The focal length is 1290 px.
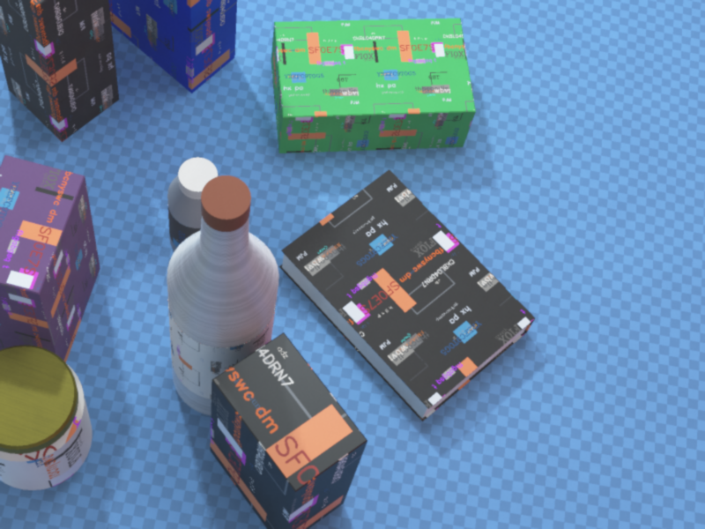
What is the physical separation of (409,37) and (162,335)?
338mm

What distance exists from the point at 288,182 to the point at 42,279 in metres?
0.295

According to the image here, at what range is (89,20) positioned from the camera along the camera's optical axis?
1.013m

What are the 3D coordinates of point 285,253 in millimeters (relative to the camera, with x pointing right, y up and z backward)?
(-55, 9, -1062)

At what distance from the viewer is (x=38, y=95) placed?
1.082 meters

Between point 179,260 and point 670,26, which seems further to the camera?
point 670,26

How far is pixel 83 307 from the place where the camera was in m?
1.046

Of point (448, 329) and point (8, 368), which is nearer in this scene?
point (8, 368)

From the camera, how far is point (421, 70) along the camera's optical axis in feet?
3.668

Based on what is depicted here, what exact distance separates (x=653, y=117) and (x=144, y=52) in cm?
47.1

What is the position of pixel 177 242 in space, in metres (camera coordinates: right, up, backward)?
(-0.144, 0.019, -1.062)

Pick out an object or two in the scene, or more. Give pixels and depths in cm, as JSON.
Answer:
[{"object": "box", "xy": [283, 437], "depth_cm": 85.7}, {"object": "book", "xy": [405, 294], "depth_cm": 105.8}, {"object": "bottle", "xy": [218, 293], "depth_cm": 84.3}]

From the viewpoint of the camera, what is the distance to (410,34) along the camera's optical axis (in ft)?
3.717

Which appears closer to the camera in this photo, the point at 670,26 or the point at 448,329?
the point at 448,329

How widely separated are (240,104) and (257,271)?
0.342 metres

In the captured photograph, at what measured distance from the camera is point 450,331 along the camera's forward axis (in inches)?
41.27

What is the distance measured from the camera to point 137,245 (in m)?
1.087

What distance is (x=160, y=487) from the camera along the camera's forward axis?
100.2cm
